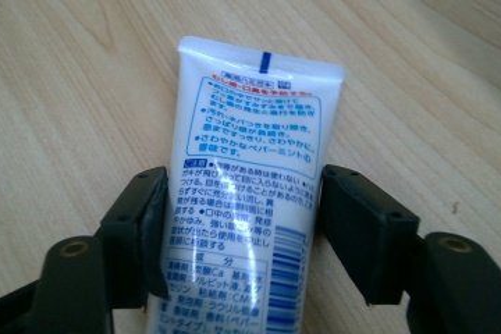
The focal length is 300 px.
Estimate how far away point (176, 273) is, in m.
0.076
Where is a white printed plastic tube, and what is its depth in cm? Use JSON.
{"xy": [259, 96], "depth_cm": 9.0}
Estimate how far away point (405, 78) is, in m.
0.119
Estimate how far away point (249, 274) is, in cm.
7.6
